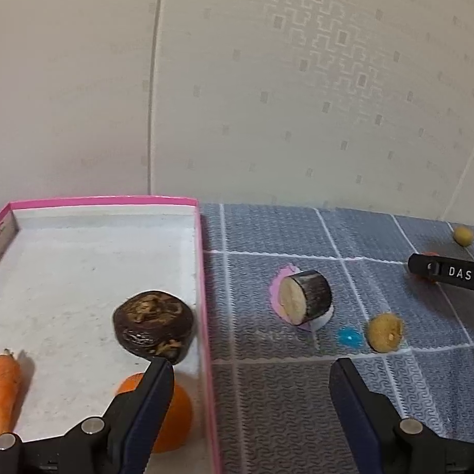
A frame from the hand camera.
> In a swap of the small brown-green round fruit at x=385, y=331 and the dark wrinkled fruit at x=153, y=324, is the small brown-green round fruit at x=385, y=331's trip across the image toward the right or left?
left
> Which would survive longer if the image were gradually cropped from the right: the dark wrinkled fruit at x=153, y=324 or the dark cut cylinder at x=305, y=293?
the dark wrinkled fruit
